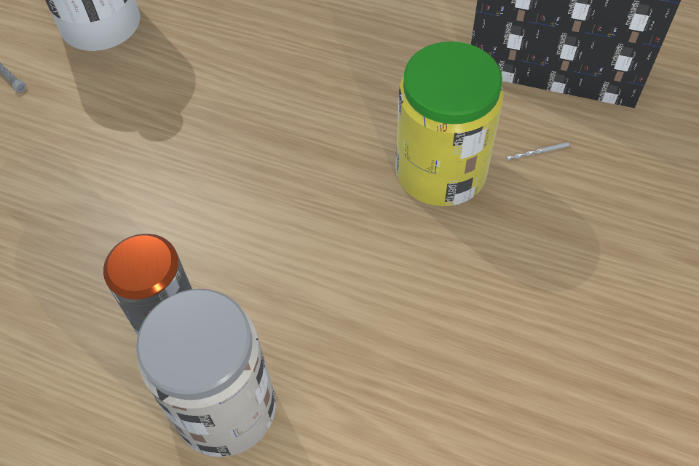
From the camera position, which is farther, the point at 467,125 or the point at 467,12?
the point at 467,12

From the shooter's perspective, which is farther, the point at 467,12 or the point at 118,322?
the point at 467,12

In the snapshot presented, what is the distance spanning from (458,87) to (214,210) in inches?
10.07

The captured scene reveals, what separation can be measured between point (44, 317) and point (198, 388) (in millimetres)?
250

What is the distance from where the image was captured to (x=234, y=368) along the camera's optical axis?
1.681 feet

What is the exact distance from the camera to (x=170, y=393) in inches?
20.11

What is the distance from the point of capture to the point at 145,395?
2.133 ft

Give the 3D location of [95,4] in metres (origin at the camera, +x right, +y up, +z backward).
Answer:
(-0.256, 0.231, -0.803)

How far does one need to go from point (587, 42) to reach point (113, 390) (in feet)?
1.719

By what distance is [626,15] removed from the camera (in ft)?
2.304

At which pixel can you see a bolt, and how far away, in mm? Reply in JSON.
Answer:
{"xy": [12, 79], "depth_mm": 820}

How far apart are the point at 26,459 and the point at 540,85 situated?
58.2 cm

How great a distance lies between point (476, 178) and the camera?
2.326ft

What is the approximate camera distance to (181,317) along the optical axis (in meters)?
0.532

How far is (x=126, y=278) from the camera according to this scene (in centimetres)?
55.4

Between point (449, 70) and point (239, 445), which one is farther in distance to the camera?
point (449, 70)

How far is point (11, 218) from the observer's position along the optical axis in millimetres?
743

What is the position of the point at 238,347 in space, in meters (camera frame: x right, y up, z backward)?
(-0.072, -0.075, -0.519)
